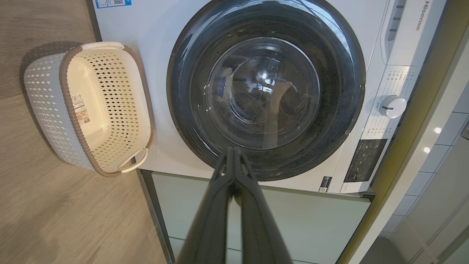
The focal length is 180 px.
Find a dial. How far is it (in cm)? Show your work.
Pixel: (392, 106)
Edges: (381, 102), (404, 111)
Size in pixels = √((404 - 381)² + (111 - 102)²) = 25 px
Actual size ≈ 5.7 cm
Distance from the camera = focal length · actual size / size in pixels = 180 · 5.7 / 25 = 41.0 cm
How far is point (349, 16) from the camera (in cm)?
35.8
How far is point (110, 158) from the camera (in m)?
0.46
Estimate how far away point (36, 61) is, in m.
0.33
